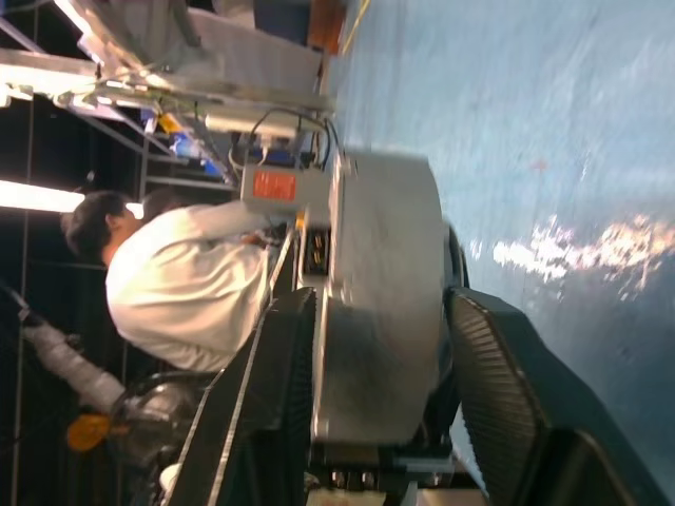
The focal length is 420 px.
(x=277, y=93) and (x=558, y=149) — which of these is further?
(x=277, y=93)

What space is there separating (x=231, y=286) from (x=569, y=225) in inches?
40.23

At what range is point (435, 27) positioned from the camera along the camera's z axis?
1.151 feet

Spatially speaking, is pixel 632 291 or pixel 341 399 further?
pixel 632 291

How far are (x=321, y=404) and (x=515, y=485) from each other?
0.044 metres

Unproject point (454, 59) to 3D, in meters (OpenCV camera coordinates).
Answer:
(0.091, -0.144, 0.307)

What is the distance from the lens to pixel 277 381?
6.5 centimetres

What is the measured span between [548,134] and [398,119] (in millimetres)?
259

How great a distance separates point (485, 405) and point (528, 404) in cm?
1.3

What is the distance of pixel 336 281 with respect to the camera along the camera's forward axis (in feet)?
0.305

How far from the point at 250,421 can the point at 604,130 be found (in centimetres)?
16.9

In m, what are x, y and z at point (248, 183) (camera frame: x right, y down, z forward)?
(-0.143, -0.121, 0.726)

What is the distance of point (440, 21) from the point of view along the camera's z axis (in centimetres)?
33.8

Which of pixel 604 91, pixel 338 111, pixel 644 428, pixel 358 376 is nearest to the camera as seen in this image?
pixel 358 376

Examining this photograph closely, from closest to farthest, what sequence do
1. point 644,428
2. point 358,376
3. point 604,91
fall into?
point 358,376 < point 644,428 < point 604,91

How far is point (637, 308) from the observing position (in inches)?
5.41

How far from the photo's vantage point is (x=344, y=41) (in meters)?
0.824

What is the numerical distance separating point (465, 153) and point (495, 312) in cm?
22.0

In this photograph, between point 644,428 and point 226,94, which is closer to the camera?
point 644,428

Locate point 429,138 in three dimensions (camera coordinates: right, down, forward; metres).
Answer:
(0.081, -0.095, 0.342)

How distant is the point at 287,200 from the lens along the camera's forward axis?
0.725 meters

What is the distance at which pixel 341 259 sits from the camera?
94mm

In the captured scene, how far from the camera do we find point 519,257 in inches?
8.02
